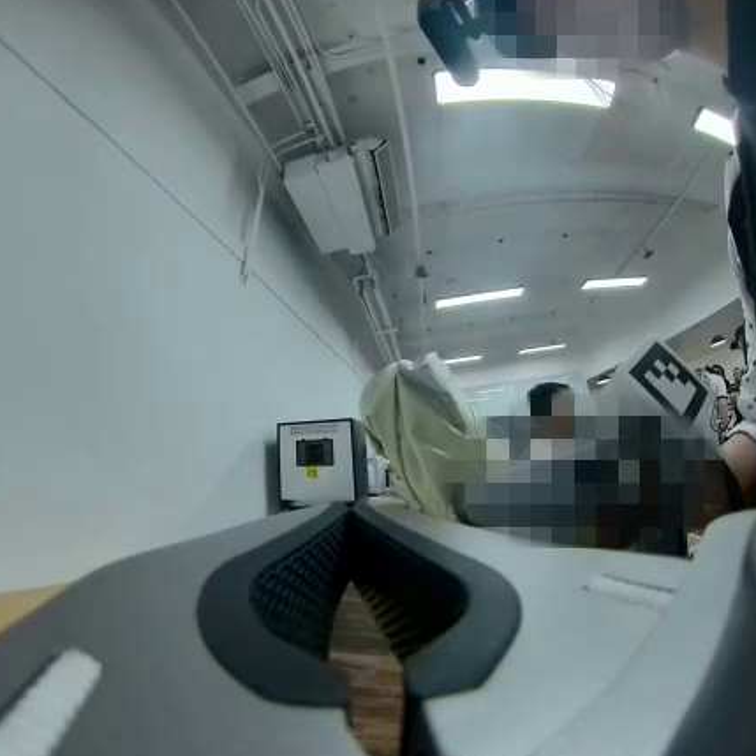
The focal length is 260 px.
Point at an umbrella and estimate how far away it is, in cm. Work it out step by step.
Location: (416, 439)
Edge pixels: (387, 461), (473, 418)
Apparent size = √((473 - 387)² + (461 - 418)²) = 96 px
True size ≈ 6.4 cm
Depth = focal length × true size / apparent size = 260 × 6.4 / 96 = 17.3 cm
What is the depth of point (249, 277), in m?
1.504
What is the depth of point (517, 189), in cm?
226.8
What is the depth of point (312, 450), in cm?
130.4
